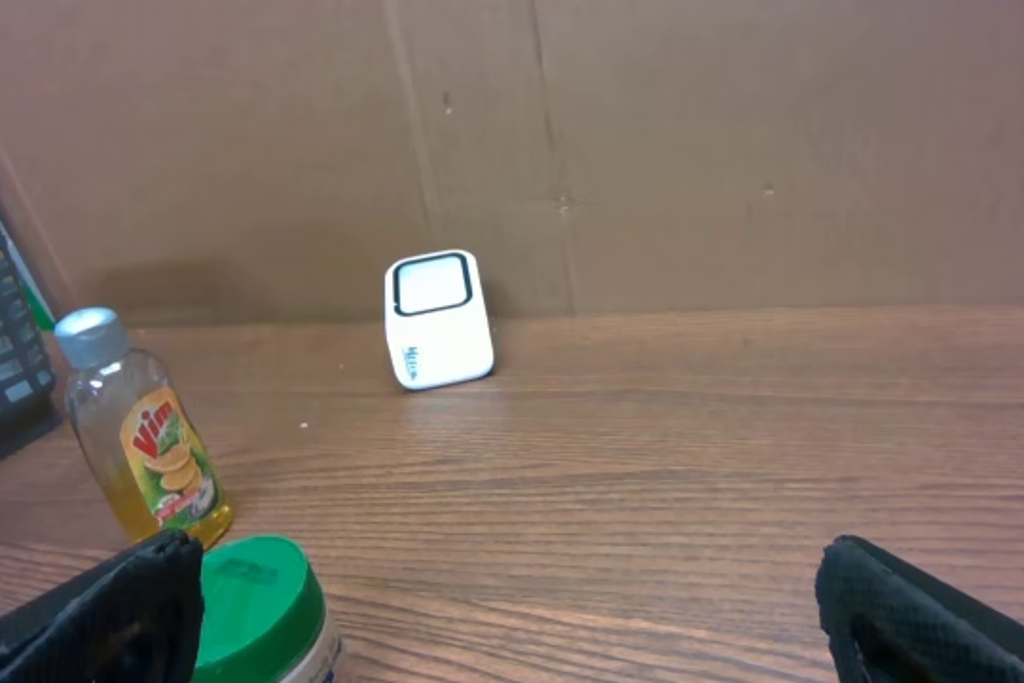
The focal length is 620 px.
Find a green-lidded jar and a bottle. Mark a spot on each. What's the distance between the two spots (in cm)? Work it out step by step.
Green-lidded jar: pixel (272, 642), depth: about 22.6 cm
Bottle: pixel (145, 452), depth: about 36.8 cm
Difference across the image: about 14.2 cm
Depth difference = 36.8 - 22.6 = 14.2 cm
Straight-line distance = sqrt(difference across the image^2 + depth difference^2) = sqrt(14.2^2 + 14.2^2) = 20.1 cm
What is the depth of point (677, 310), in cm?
62.1
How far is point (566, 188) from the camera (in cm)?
60.1
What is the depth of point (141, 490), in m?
0.38
